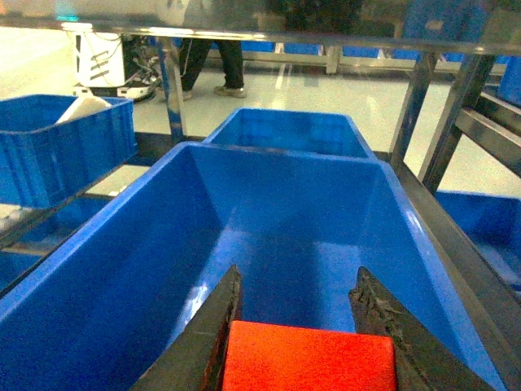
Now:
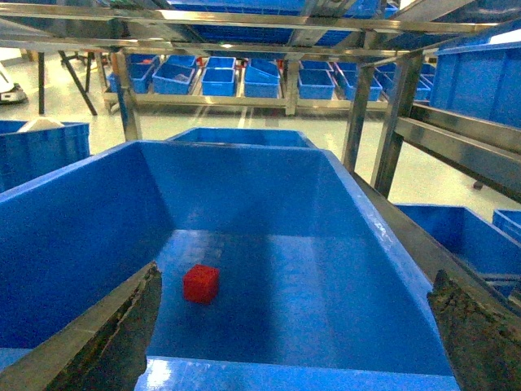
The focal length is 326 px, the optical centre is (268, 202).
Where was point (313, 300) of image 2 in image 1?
hidden
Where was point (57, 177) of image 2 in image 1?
[120, 208]
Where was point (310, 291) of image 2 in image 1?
hidden
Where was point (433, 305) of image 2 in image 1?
on the gripper
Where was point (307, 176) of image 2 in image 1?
[360, 188]
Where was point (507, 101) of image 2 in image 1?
out of view
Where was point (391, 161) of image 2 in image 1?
[445, 153]
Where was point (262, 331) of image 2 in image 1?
hidden
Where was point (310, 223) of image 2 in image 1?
[359, 233]
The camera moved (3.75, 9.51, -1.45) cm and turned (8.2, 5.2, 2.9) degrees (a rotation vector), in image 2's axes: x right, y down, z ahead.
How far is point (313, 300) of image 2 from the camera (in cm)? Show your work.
Same point in image 1: hidden, so can't triangulate
Estimated depth ≈ 44.4 cm
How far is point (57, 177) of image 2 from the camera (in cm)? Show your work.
Same point in image 1: (120, 208)
Lens distortion: small
Corrected for the turn = (120, 208) rotated by (-8.2, -5.2, -2.9) degrees = (82, 265)
Disparity in y = 265 - 177 = 88 px
Pixels from centre = 265 - 202 = 63 px
Depth = (focal length * move down - pixels from centre * move ahead) / disparity = (326 * 9.51 - 63 * (-1.45)) / 88 = (3100.26 - (-91.35)) / 88 = 3191.61 / 88 = 36.3 cm
